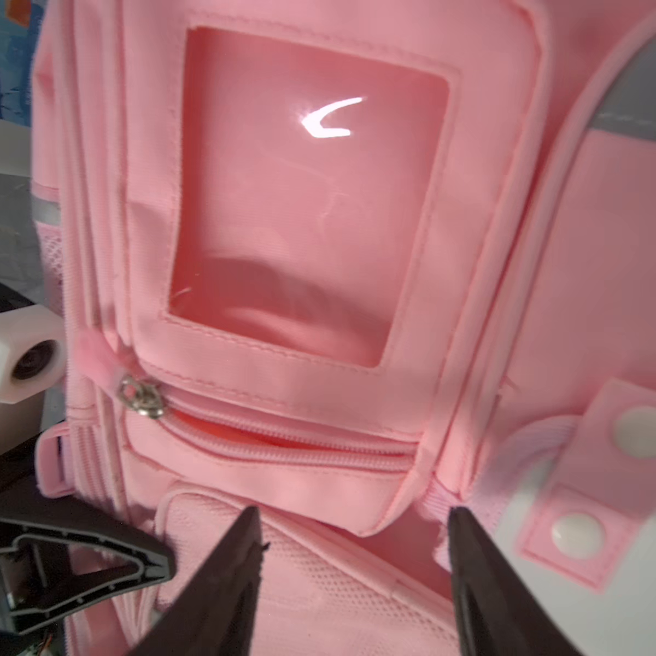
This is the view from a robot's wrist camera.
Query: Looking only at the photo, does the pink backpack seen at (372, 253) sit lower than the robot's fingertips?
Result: no
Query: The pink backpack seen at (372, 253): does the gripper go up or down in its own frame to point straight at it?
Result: up
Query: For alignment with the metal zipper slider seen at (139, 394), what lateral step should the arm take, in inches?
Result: left: 3.0 inches
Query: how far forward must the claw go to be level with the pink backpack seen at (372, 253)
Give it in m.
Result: about 0.039 metres
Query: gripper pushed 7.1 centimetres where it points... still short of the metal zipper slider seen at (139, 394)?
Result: no
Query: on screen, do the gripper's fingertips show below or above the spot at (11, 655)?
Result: above
